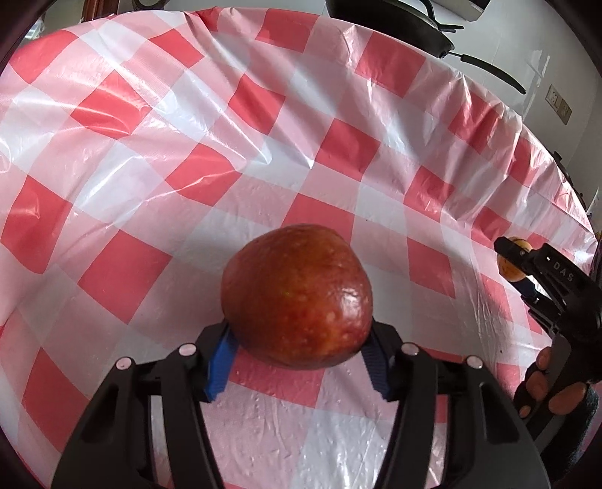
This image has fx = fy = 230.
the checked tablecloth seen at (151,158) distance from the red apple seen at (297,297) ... 15.1 cm.
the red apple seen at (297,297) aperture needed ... 6.1 cm.
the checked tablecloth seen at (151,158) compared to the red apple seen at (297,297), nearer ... The red apple.
